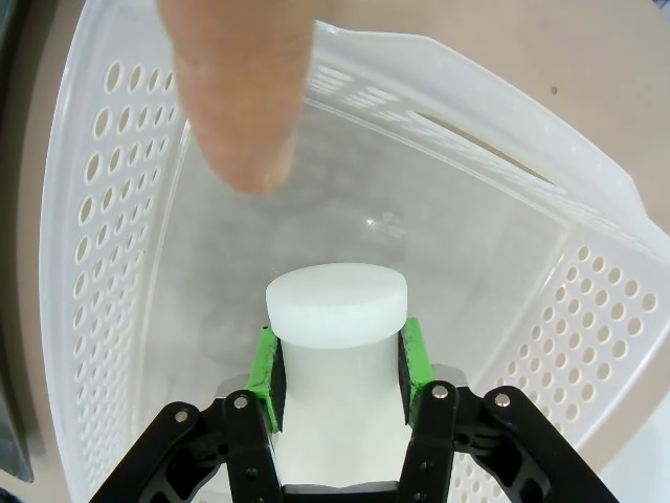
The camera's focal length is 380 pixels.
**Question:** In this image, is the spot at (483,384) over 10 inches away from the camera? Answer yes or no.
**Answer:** No.

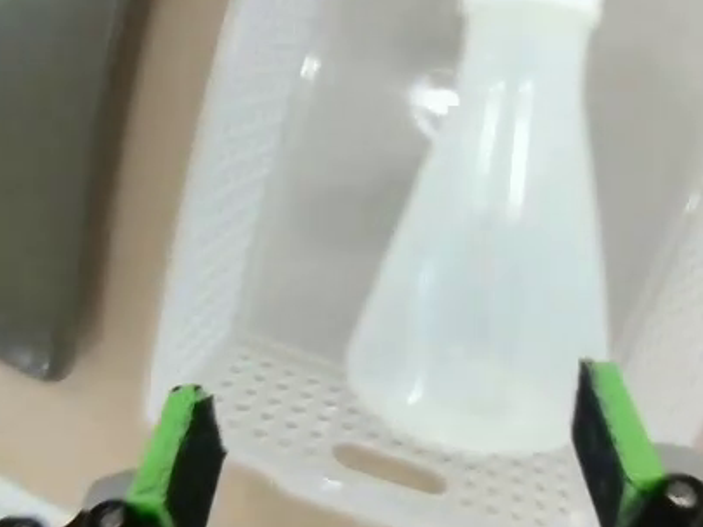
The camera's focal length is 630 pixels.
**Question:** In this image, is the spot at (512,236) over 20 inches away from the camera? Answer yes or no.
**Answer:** No.

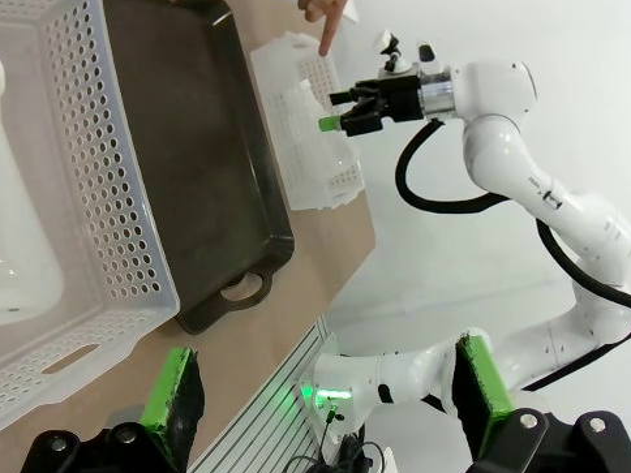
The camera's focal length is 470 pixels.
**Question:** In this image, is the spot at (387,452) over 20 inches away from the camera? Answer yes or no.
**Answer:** Yes.

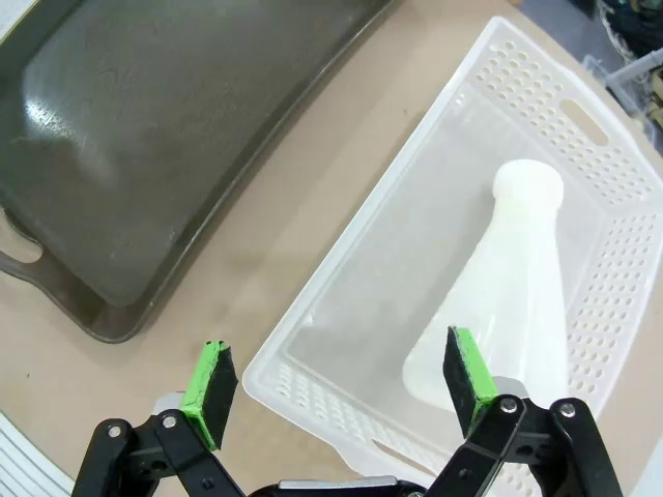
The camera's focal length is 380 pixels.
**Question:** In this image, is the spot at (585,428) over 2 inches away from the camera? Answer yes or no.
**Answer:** Yes.

